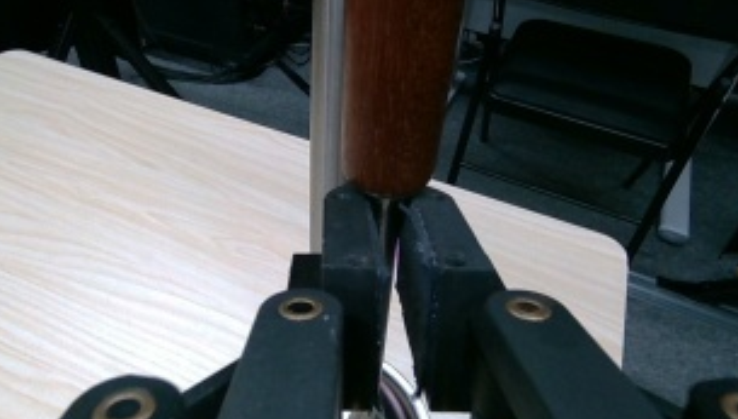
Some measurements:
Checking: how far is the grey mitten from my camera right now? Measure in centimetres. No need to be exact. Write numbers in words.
grey mitten not visible
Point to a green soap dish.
not in this picture
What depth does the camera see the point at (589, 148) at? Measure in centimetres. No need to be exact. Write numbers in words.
one hundred sixty-four centimetres
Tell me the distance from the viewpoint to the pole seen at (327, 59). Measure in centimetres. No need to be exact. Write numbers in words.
sixteen centimetres
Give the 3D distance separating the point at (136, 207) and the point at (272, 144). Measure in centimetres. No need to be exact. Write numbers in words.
sixteen centimetres
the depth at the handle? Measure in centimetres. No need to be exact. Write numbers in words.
eight centimetres
